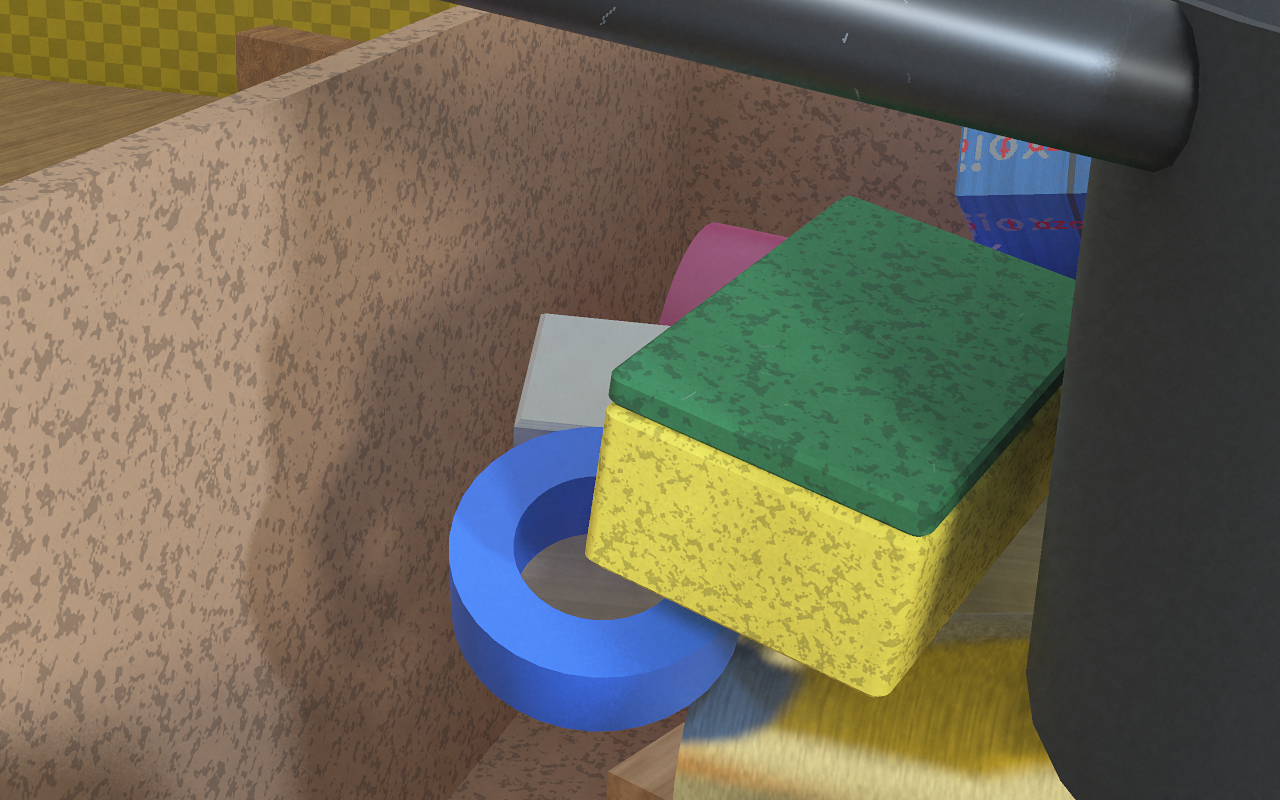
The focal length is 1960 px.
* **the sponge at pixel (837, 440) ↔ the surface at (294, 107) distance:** 15 cm
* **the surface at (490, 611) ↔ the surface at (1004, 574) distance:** 11 cm
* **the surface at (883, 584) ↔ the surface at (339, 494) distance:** 18 cm
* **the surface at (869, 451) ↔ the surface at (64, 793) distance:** 16 cm
